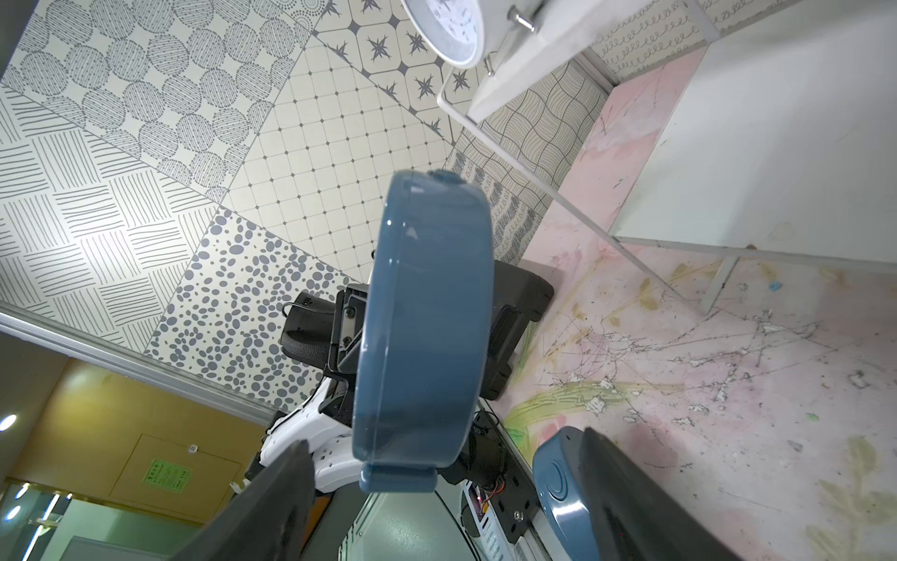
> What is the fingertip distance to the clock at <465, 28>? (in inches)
The gap is 8.2in.
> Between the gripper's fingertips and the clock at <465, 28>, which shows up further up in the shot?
The clock at <465, 28> is further up in the shot.
